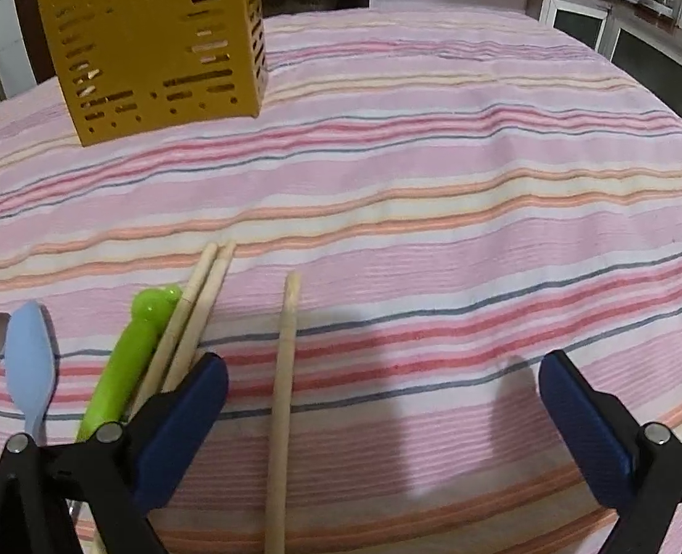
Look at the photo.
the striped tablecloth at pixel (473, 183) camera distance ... 7 inches.
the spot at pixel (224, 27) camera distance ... 7 inches.
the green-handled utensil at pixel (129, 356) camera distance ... 5 inches.
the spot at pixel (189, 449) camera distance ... 3 inches.
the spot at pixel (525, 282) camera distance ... 5 inches.
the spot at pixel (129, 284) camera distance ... 6 inches.
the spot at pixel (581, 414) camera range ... 3 inches.
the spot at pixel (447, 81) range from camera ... 10 inches.
